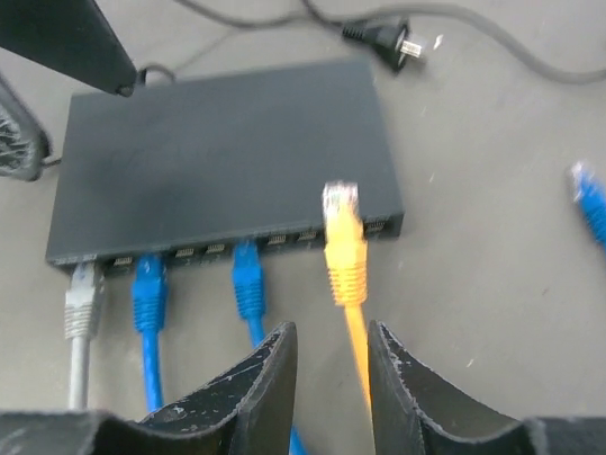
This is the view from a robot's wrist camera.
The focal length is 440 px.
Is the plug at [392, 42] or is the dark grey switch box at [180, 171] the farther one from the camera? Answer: The plug
